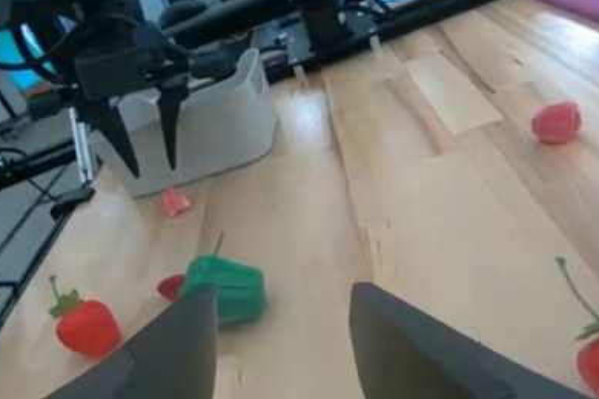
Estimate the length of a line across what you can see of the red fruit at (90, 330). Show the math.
Physical size ≈ 3.7 cm
Opposite edges: (66, 347), (112, 316)
Apparent size = √((112 − 66)² + (347 − 316)²) = 55 px
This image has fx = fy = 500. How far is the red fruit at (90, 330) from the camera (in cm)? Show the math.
Distance = focal length × physical size ÷ apparent size = 500 × 3.7 ÷ 55 = 33.6 cm
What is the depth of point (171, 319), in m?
0.085
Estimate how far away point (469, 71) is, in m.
0.501
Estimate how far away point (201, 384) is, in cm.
8.3
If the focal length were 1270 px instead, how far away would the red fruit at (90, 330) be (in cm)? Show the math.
Distance = focal length × physical size ÷ apparent size = 1270 × 3.7 ÷ 55 = 85.4 cm
